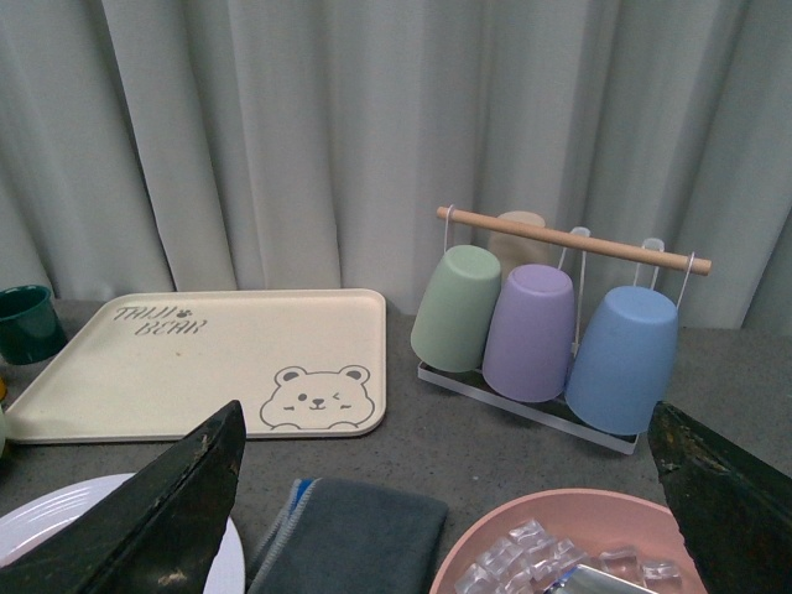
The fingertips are 284 millimetres off the work surface.
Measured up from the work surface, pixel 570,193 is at 166 millimetres.
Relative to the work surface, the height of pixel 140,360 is 0 millimetres.
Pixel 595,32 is 338 millimetres above the work surface.
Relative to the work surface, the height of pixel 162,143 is 232 millimetres.
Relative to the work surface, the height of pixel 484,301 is 132 millimetres.
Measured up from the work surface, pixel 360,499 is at 21 millimetres.
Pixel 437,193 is 170 millimetres above the work surface.
